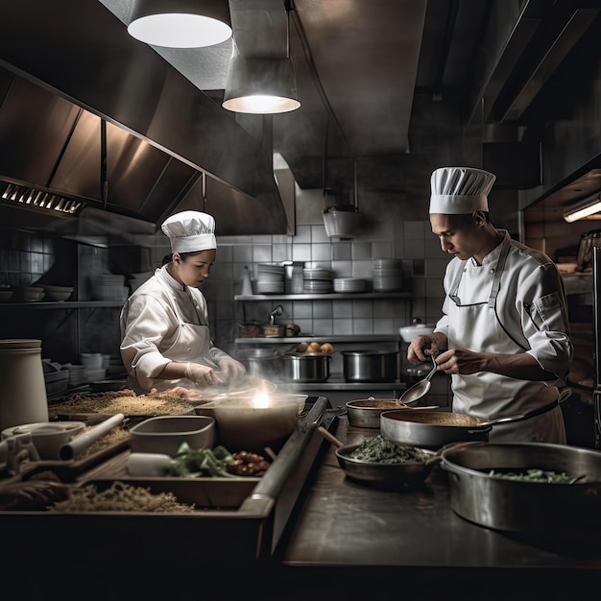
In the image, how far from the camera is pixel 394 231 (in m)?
5.73

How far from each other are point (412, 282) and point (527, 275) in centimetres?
342

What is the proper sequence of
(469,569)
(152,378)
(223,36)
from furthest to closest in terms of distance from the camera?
(152,378) → (223,36) → (469,569)

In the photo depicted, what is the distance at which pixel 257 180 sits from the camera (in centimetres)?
392

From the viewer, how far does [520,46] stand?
9.12 ft

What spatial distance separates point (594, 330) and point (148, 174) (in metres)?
2.97

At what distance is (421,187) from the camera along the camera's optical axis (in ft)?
18.6

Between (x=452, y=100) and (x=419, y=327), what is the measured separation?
2.51 m

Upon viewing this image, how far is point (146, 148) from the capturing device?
4109mm

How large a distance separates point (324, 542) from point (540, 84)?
2825 millimetres

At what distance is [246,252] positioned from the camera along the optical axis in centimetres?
582

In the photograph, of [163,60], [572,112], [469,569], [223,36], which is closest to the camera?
[469,569]

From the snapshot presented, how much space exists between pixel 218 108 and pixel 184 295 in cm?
98

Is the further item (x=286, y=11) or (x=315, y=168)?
(x=315, y=168)

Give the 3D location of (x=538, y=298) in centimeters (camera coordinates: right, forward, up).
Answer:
(83, 223, 1)

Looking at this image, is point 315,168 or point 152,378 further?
point 315,168

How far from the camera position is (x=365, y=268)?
575 cm

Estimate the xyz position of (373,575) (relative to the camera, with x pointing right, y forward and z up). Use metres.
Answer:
(0.12, 1.07, -0.46)

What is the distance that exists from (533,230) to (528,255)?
11.3ft

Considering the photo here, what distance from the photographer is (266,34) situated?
240 centimetres

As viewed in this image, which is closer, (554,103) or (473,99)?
(554,103)

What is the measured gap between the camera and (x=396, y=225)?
5730mm

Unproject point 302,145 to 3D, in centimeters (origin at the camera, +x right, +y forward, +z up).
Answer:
(2, 522, 126)
